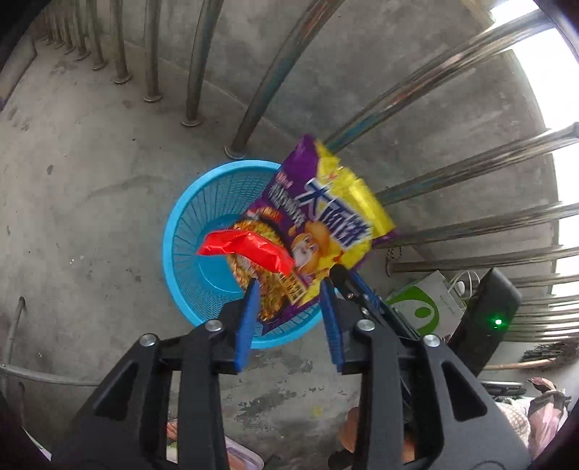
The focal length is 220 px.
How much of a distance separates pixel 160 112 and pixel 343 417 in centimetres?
109.4

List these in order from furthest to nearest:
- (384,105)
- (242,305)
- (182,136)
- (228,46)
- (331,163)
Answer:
(182,136) > (228,46) > (384,105) > (331,163) > (242,305)

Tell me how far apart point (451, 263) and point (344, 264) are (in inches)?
18.93

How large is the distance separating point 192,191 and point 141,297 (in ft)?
0.999

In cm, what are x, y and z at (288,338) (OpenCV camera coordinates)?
(-0.3, 14.8, 28.3)

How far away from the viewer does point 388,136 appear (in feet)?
1.432

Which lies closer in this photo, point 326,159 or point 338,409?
point 326,159

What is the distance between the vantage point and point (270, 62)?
1.304 feet

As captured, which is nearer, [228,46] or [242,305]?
[242,305]

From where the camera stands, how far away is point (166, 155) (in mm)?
456

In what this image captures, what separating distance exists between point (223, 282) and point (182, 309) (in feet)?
0.674

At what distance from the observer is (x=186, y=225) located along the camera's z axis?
0.972 ft

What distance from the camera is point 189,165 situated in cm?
47.9

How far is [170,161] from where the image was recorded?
1.506 feet

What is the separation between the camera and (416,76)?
0.611 feet

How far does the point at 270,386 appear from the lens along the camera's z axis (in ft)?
1.571

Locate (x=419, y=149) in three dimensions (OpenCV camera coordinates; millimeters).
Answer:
(287, -182, 411)
